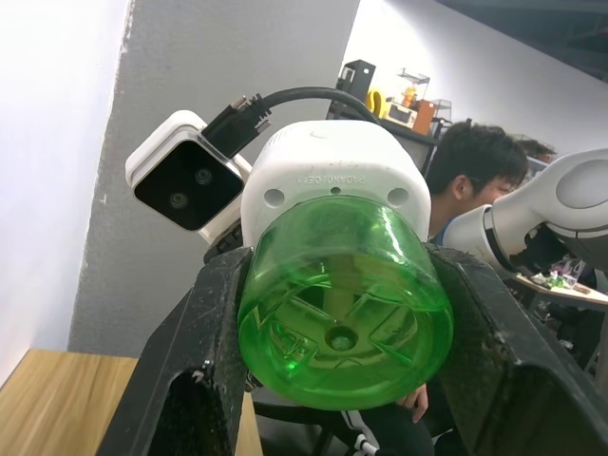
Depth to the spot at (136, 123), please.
The spot at (136, 123) sits about 584 millimeters away.
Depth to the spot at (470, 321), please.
The spot at (470, 321) sits about 68 millimeters away.
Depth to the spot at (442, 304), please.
The spot at (442, 304) sits about 70 millimeters away.
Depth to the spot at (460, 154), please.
The spot at (460, 154) sits about 843 millimeters away.
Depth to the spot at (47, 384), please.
The spot at (47, 384) sits about 417 millimeters away.
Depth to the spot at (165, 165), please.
The spot at (165, 165) sits about 169 millimeters away.
